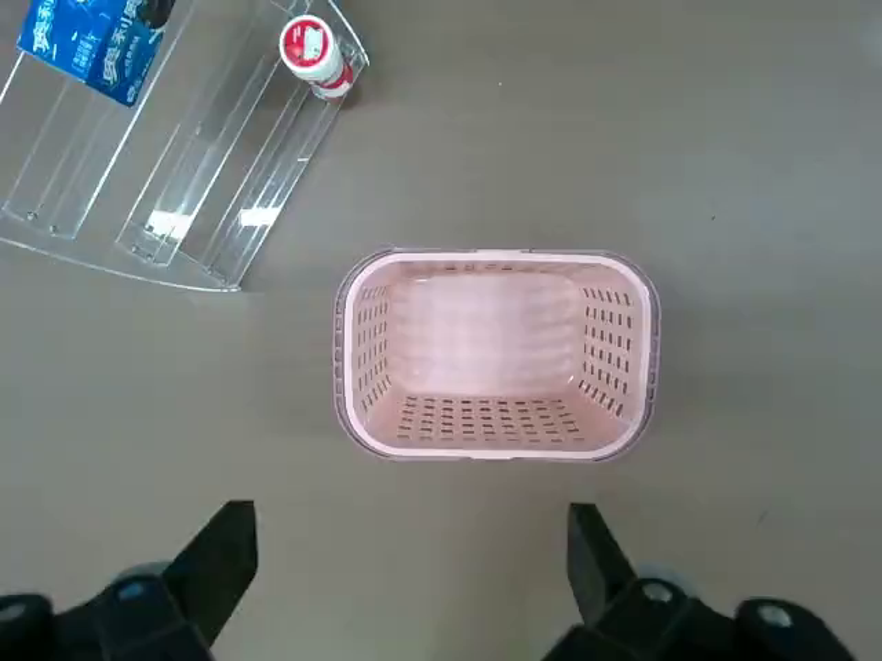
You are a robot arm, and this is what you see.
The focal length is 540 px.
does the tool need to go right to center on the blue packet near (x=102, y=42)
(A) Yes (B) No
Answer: (B) No
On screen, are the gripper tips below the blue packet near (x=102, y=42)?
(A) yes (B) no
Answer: (A) yes
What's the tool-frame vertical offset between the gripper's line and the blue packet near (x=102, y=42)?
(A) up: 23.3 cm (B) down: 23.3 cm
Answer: (A) up: 23.3 cm
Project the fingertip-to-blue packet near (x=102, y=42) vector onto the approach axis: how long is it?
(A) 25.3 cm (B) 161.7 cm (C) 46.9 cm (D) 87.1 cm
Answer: (A) 25.3 cm
